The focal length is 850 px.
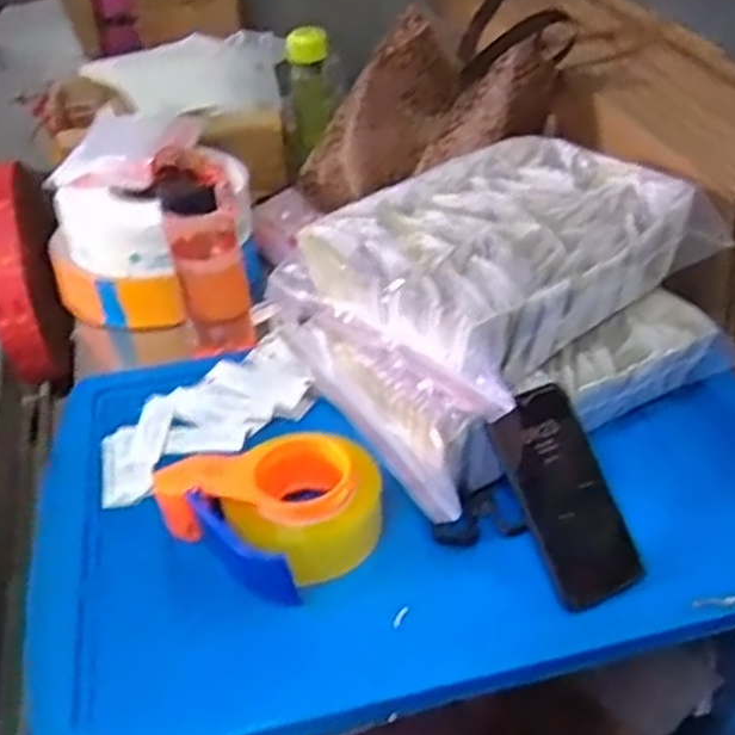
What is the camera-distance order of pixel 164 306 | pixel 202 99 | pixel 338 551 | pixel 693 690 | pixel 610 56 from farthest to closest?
pixel 202 99 > pixel 610 56 > pixel 164 306 > pixel 693 690 > pixel 338 551

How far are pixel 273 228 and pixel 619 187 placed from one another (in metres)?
0.519

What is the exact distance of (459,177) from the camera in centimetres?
79.6

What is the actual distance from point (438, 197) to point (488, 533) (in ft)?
0.975

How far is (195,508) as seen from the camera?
2.242ft

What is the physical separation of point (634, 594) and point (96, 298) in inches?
26.73

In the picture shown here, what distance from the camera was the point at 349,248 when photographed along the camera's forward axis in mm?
702

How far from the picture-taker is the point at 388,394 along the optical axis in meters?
0.722

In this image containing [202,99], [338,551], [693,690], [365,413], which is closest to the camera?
[338,551]

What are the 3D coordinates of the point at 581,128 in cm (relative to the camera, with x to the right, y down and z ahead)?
(28.7, -32.0, 112.6)

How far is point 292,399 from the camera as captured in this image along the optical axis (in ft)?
2.803

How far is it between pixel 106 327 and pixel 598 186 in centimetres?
57.9

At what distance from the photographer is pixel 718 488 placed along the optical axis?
72.4 cm

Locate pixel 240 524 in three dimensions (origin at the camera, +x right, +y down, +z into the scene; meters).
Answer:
(-0.099, 0.123, 0.674)

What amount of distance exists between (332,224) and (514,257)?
0.547ft

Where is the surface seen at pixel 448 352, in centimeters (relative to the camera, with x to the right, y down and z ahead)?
(6.0, -1.1, 62.6)

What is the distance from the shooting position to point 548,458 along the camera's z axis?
65.8cm

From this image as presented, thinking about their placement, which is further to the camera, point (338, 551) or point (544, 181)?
point (544, 181)

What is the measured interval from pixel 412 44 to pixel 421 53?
0.052ft

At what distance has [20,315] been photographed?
4.630 ft

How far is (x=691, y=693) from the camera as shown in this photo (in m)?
0.859

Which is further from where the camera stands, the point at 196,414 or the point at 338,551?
the point at 196,414

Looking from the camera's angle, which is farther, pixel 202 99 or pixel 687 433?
pixel 202 99
